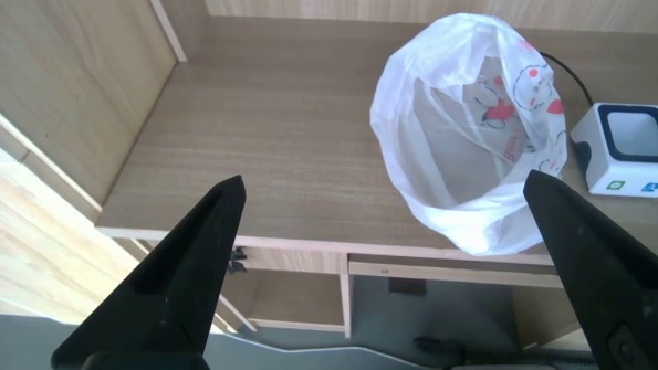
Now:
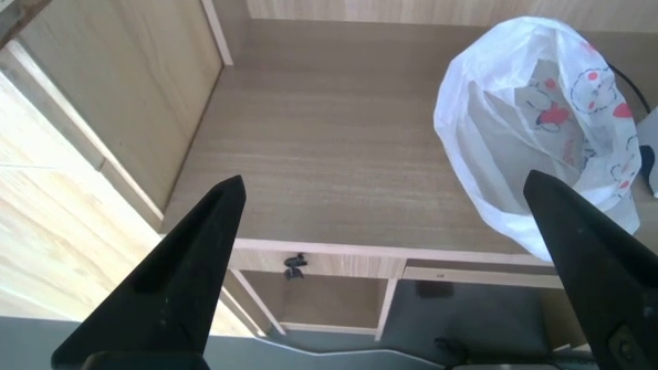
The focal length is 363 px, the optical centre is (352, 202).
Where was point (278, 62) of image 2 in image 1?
[232, 58]
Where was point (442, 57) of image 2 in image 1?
hidden
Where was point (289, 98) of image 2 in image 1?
[238, 94]
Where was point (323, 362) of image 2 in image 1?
[293, 359]
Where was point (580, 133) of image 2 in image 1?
[522, 129]
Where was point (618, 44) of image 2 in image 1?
[570, 42]
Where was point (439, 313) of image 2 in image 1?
[411, 310]
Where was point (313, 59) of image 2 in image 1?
[267, 55]
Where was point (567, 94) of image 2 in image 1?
[510, 91]
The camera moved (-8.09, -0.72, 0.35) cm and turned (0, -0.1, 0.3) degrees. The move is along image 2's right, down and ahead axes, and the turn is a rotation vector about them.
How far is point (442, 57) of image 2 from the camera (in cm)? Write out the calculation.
Match in image 1: hidden, so can't triangulate
Depth ≈ 63.5 cm
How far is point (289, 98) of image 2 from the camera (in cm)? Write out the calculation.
Match in image 1: (238, 94)
Lens distortion: small
Corrected for the turn = (238, 94) rotated by (0, 0.1, -0.3) degrees = (238, 95)
Shift in x = 238 - 289 = -51 px
Pixels from centre = 238 - 352 = -114 px
Depth = (focal length · move right - pixels from centre · move ahead) / shift = (363 · (-8.09) - (-114) · 0.35) / (-51) = (-2936.67 - (-39.9)) / (-51) = -2896.77 / (-51) = 56.8 cm
